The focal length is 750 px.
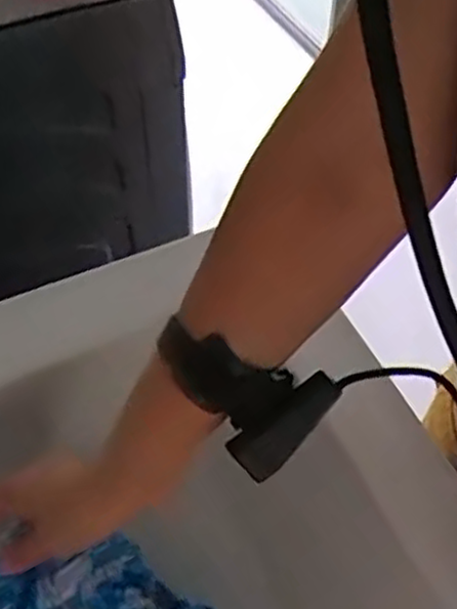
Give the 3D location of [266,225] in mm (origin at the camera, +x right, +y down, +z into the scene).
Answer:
(18, -38, 363)

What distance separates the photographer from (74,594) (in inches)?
18.60

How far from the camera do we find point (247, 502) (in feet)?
2.08

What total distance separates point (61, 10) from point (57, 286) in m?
0.35

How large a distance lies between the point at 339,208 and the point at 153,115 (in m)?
0.57

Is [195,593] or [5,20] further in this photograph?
[5,20]

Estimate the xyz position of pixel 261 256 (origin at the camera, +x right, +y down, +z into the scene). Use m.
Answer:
(0.016, -0.023, 0.371)

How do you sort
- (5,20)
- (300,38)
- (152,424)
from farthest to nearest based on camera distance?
(300,38), (5,20), (152,424)

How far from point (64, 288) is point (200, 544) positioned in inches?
9.38

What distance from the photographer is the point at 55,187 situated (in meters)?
0.91

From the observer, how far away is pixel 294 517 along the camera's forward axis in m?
0.63

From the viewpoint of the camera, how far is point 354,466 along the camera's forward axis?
0.64 m

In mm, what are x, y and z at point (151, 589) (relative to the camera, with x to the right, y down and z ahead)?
(-56, 207, 540)

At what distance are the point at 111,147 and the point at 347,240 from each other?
59.0 centimetres

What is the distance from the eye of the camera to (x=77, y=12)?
2.562 feet

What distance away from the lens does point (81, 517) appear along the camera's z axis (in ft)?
1.47

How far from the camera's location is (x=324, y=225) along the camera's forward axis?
37.0 cm

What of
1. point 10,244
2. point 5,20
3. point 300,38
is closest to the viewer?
point 5,20

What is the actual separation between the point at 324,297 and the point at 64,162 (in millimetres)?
576

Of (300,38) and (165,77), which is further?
(300,38)

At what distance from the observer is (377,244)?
0.38 meters

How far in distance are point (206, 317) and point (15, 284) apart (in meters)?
0.69

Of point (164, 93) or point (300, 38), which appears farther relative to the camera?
point (300, 38)
